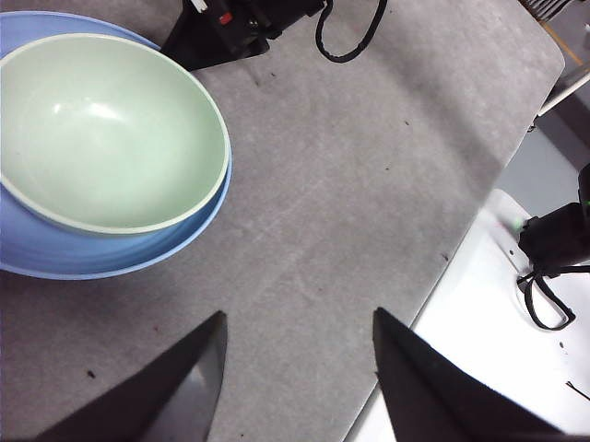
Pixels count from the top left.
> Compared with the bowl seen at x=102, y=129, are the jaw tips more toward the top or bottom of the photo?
Bottom
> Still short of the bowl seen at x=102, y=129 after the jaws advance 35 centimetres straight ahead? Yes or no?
No
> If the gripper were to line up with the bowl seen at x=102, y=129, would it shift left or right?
left
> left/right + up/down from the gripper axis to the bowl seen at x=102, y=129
13.9 centimetres to the left and 2.9 centimetres up
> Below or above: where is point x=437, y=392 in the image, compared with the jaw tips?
Below
